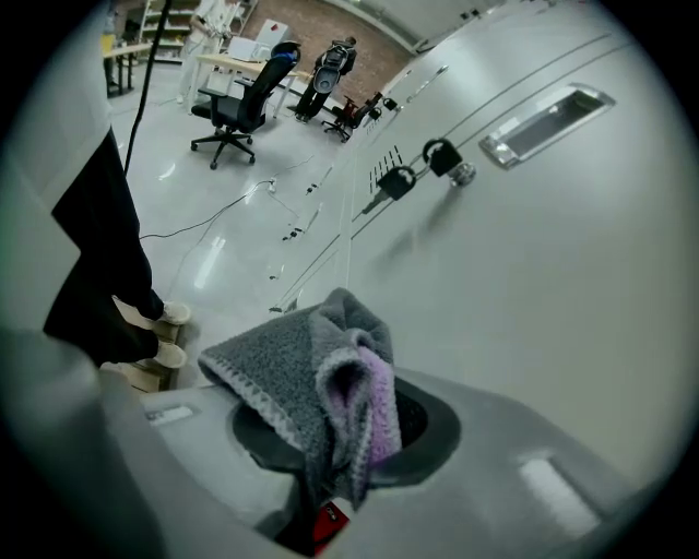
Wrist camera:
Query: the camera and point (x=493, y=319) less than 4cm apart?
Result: Nope
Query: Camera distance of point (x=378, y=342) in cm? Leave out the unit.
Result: 11.6
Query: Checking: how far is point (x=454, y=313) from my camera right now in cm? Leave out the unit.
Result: 8.0
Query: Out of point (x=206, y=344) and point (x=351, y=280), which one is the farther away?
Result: point (x=206, y=344)
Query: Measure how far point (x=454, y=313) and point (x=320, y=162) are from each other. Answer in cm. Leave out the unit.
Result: 247.7
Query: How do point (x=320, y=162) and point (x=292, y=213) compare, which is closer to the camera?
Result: point (x=292, y=213)
